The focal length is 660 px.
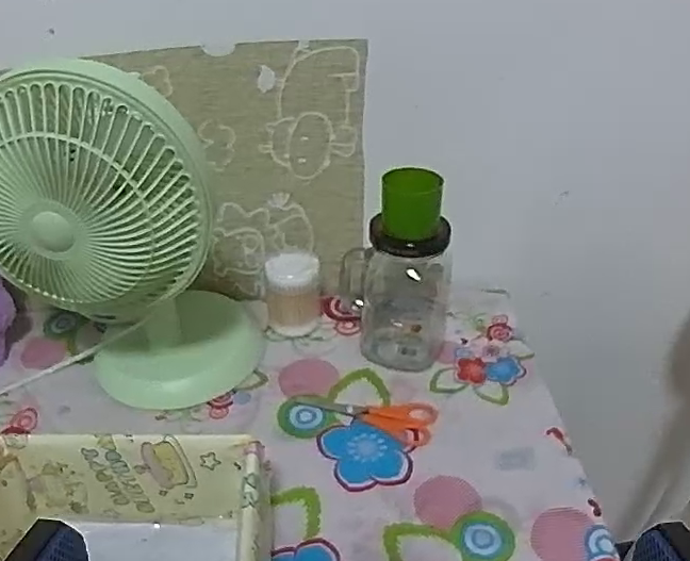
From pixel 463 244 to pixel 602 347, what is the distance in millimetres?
266

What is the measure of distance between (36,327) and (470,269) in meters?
0.502

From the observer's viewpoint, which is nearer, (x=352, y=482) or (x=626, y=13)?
(x=352, y=482)

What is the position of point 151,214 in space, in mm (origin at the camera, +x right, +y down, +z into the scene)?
(-131, -46, 431)

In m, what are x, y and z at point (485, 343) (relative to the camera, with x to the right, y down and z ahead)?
(0.144, 0.063, 0.660)

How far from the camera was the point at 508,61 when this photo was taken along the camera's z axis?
2.029ft

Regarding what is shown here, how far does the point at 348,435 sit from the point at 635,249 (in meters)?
0.440

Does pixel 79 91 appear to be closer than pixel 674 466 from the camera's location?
Yes

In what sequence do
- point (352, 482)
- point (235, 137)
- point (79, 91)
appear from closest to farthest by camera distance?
point (79, 91), point (352, 482), point (235, 137)

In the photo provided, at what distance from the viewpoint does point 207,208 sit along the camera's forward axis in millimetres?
450

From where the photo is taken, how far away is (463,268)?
744 mm

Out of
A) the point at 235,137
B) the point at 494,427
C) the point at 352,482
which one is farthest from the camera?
the point at 235,137

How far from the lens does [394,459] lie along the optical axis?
52.9cm

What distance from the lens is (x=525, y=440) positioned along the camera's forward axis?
0.544m

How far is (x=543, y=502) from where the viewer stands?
0.484 m

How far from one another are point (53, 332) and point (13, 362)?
0.061 m

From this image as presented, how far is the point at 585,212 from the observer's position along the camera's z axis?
717 millimetres

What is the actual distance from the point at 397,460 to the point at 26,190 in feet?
1.173

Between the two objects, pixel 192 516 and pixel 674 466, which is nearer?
pixel 192 516

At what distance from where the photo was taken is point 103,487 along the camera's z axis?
1.427 feet

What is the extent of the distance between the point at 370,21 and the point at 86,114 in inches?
11.93

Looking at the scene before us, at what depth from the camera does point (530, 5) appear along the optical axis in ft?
1.928

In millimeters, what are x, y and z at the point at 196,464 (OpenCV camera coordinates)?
(-102, 124, 427)
